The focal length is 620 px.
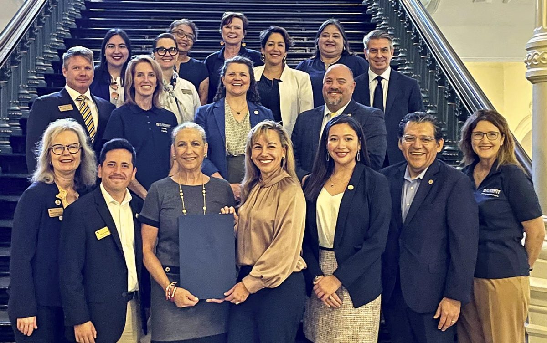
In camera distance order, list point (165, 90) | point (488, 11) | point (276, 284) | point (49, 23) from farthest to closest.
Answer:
point (488, 11), point (49, 23), point (165, 90), point (276, 284)

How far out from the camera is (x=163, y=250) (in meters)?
2.97

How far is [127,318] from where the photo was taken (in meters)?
3.00

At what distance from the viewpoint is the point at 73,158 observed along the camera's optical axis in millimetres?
3029

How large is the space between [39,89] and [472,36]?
23.4 ft

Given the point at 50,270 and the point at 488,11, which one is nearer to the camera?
the point at 50,270

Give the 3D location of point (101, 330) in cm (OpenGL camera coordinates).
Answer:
(-80, -74, -288)

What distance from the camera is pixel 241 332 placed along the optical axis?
292cm

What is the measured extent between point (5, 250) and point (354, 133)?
257 centimetres

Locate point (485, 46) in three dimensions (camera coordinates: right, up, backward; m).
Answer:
(3.43, 2.03, -10.01)

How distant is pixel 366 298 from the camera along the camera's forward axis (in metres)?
2.93

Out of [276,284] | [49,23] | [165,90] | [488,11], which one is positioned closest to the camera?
[276,284]

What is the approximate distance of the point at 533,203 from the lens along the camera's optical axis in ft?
10.1

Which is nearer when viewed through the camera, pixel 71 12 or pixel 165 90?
pixel 165 90

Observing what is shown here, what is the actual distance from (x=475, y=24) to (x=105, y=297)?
28.5 feet

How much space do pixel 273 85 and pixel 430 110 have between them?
1.70 meters

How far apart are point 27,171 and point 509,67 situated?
8098 mm

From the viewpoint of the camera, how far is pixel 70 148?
3018 mm

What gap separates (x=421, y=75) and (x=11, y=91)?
139 inches

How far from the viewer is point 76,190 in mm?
3113

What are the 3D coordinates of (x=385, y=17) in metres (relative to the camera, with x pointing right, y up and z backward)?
(1.22, 1.68, -6.73)

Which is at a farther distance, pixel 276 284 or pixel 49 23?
pixel 49 23

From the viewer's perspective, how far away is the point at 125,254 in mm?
2967
